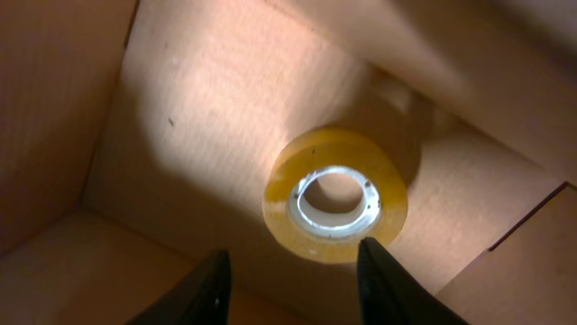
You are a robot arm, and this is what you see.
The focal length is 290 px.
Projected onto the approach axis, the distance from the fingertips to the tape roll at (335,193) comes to 0.042 metres.
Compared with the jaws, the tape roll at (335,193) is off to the right.
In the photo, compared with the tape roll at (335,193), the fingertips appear lower.
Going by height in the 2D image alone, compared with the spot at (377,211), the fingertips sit lower.
